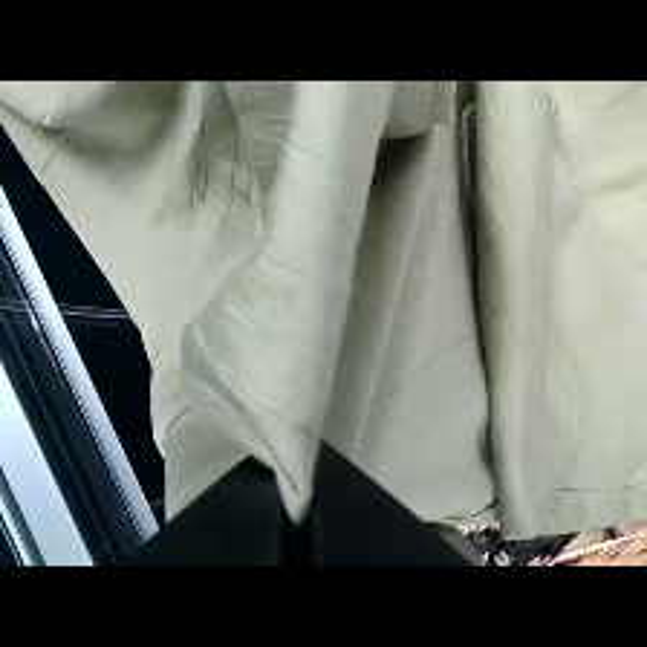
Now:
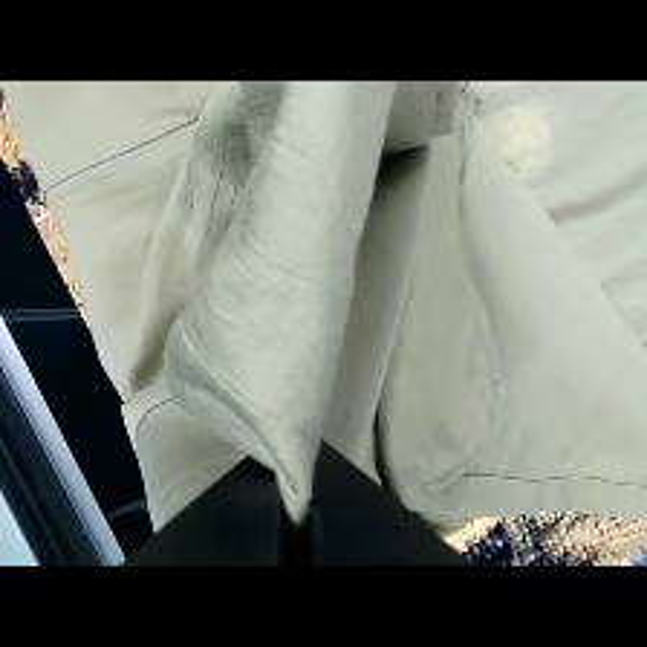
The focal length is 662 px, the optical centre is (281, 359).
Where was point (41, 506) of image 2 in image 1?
[71, 456]
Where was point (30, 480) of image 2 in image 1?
[61, 431]
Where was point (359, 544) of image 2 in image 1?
on the gripper
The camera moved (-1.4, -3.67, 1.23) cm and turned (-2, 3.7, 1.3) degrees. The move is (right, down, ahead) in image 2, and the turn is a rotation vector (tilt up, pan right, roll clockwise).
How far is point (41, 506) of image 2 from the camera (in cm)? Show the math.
Same point in image 1: (71, 456)
Lens distortion: small
With the camera's turn undone = (71, 456) rotated by (2, -3.7, -1.3) degrees = (26, 440)
Disparity in y = 440 - 506 = -66 px
Pixels from centre = 440 - 359 = 81 px
Depth = (focal length * move down - pixels from centre * move ahead) / disparity = (662 * (-3.67) - 81 * 1.23) / (-66) = (-2429.54 - 99.63) / (-66) = -2529.17 / (-66) = 38.3 cm
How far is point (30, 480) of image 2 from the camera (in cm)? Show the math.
Same point in image 1: (61, 431)
Lens distortion: small
With the camera's turn undone = (61, 431) rotated by (2, -3.7, -1.3) degrees = (15, 415)
Disparity in y = 415 - 480 = -65 px
Pixels from centre = 415 - 359 = 56 px
Depth = (focal length * move down - pixels from centre * move ahead) / disparity = (662 * (-3.67) - 56 * 1.23) / (-65) = (-2429.54 - 68.88) / (-65) = -2498.42 / (-65) = 38.4 cm
